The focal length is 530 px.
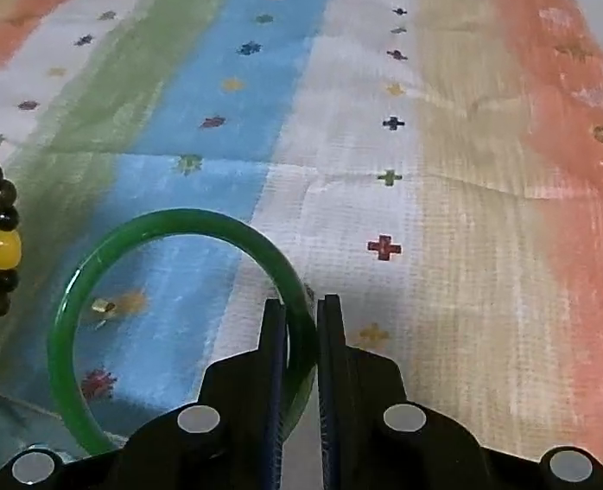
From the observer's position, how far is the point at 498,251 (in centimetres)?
31.1

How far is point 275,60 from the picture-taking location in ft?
1.524

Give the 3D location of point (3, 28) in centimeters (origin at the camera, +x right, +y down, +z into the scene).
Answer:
(-37.7, -26.1, 54.8)

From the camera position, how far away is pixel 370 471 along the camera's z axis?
0.074 meters

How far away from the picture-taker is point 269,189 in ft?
1.163

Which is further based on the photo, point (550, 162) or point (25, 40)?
point (25, 40)

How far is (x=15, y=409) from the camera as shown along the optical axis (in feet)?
0.643

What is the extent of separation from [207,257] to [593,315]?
23.6cm

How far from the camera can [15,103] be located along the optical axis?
1.432 feet

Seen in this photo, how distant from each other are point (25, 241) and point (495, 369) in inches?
12.00

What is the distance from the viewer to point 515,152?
0.369 metres

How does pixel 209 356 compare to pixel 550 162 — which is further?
pixel 550 162

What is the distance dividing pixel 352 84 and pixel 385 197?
13.7 cm

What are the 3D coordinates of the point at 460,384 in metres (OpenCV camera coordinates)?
(0.081, 0.073, 0.259)

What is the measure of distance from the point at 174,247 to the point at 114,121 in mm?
156

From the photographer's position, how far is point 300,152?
377 mm

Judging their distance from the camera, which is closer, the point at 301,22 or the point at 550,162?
the point at 550,162
